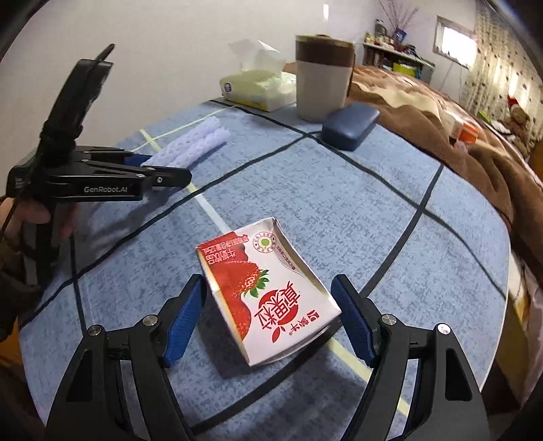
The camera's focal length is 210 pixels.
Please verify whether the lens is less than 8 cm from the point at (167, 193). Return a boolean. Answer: false
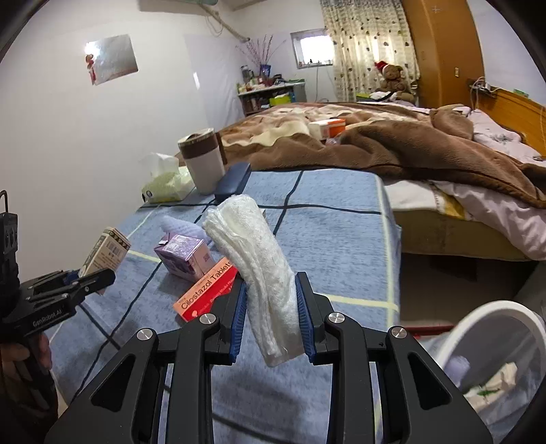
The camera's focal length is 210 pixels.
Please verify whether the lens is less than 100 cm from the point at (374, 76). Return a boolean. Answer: false
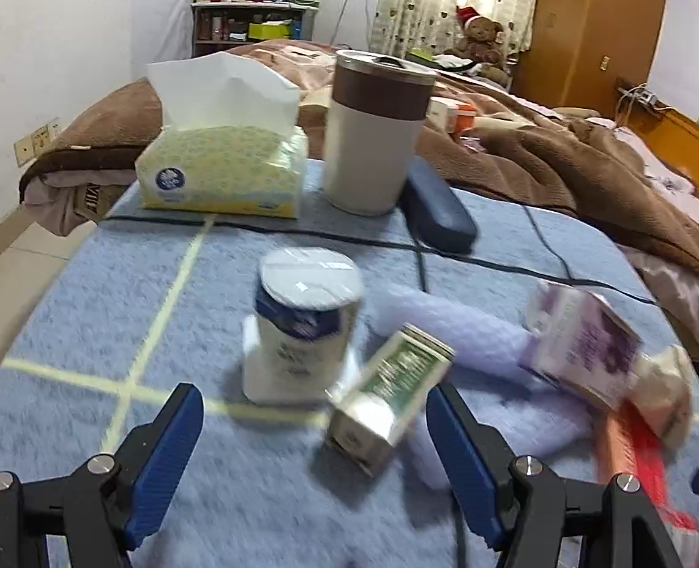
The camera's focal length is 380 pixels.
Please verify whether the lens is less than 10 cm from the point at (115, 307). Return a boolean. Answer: false
